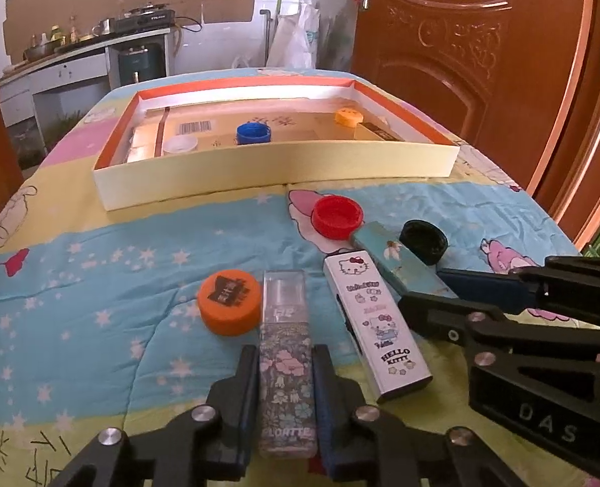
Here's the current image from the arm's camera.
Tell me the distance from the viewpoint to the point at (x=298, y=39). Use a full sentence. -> The point at (x=298, y=39) lies at roughly 49.0 in from the camera.
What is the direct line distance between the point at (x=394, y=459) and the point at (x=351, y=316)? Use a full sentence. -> The estimated distance from the point at (x=351, y=316) to the point at (x=394, y=459) is 3.0 in.
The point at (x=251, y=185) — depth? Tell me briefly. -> The scene depth at the point at (x=251, y=185) is 8.5 in.
